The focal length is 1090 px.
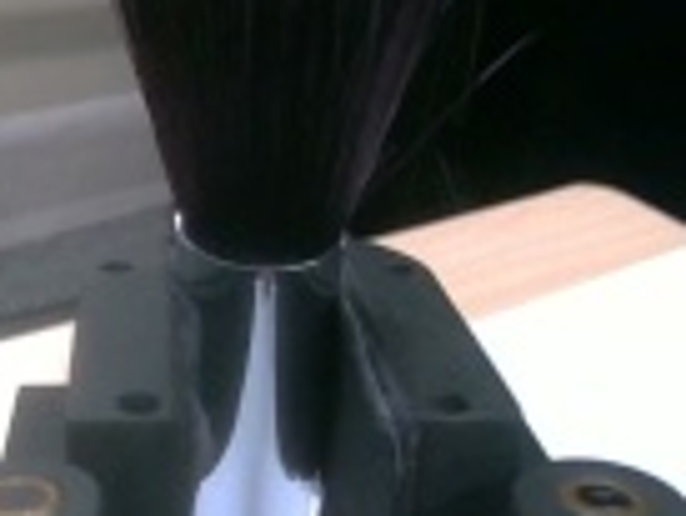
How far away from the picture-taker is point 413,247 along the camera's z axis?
617 millimetres

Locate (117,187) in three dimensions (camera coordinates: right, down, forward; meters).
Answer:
(-0.428, -0.132, 2.019)

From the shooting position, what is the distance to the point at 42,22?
159.8 cm

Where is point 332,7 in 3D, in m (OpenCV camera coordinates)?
(-0.001, -0.018, 0.078)

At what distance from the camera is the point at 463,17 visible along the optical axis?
1570 millimetres

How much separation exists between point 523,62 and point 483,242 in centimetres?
95.1

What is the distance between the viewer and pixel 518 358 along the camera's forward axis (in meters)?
0.50

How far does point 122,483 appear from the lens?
7.5 cm

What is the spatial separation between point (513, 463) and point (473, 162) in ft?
5.24

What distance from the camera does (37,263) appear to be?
179.4 cm

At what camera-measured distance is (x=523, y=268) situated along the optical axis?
0.62 meters

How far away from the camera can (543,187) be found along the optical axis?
155.8cm

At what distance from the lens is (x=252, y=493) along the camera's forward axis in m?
0.10

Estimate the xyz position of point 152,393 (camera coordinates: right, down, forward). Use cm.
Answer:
(-1.4, 1.0, 7.8)

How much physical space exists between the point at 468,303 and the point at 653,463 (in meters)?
0.14

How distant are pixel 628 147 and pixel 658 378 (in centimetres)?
96.7
